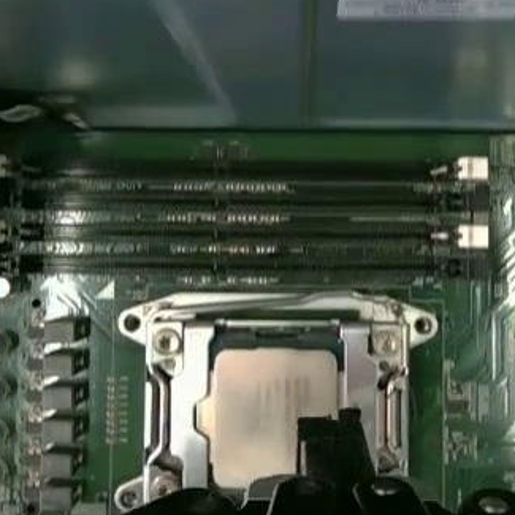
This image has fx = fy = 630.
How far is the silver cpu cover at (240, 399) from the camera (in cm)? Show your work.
Real size ≈ 8.2 cm
Edge pixels: (147, 400), (408, 398)
Size in the image = √((408 − 147)² + (400 − 398)²) = 261 px
Distance from the camera = focal length × real size ÷ size in the image = 630 × 8.2 ÷ 261 = 19.8 cm
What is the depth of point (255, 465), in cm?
19.3
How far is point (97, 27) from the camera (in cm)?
11.7
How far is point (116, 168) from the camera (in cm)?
20.5
